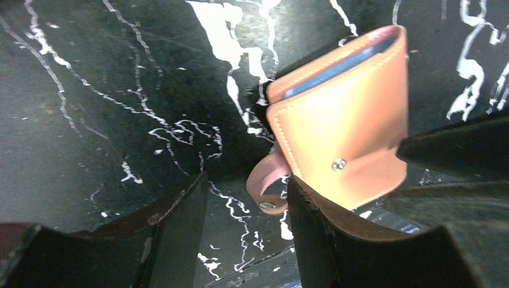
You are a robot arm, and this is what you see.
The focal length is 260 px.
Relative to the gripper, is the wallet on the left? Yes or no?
no
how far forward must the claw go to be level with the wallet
1.2 cm
